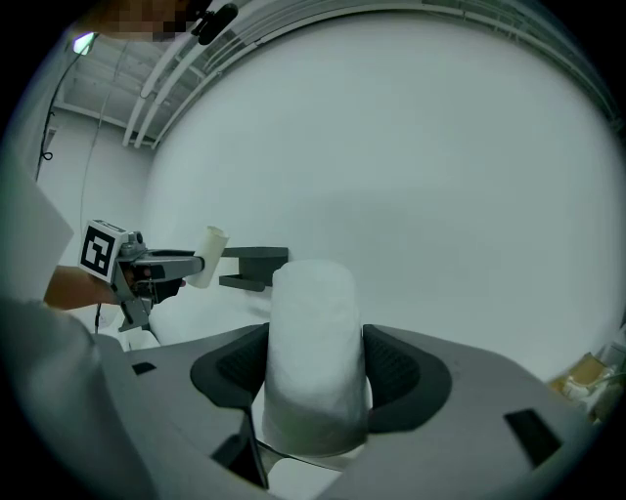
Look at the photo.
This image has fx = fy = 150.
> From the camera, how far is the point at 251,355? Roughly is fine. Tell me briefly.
Somewhere near 0.06 m.
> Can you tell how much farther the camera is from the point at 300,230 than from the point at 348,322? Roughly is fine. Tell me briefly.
0.26 m, approximately.
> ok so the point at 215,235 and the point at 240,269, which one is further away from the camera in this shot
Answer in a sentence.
That's the point at 240,269.
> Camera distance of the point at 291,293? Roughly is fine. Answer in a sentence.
It's 0.08 m away.
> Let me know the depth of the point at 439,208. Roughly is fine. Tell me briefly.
Estimated at 0.23 m.
